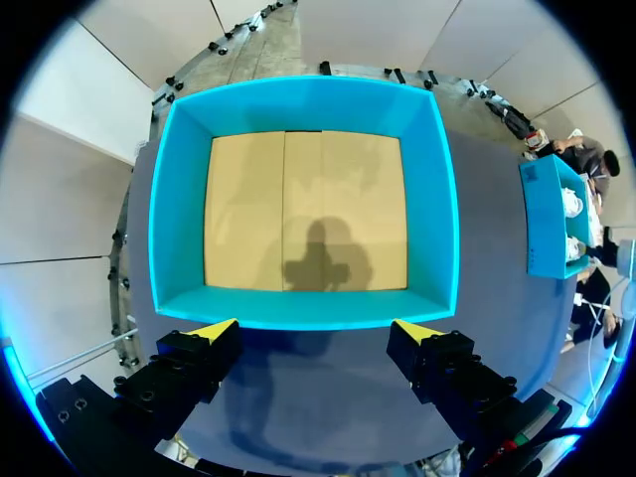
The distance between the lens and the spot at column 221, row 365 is 8 centimetres.
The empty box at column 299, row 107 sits 27 centimetres from the camera.
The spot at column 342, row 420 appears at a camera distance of 34 centimetres.
